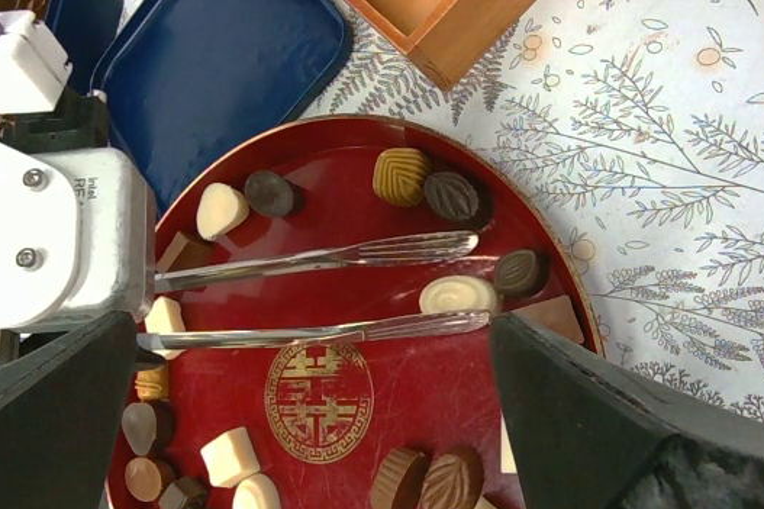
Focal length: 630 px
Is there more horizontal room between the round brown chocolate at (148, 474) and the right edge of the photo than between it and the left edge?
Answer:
yes
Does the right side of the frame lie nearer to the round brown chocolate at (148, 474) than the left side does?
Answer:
no
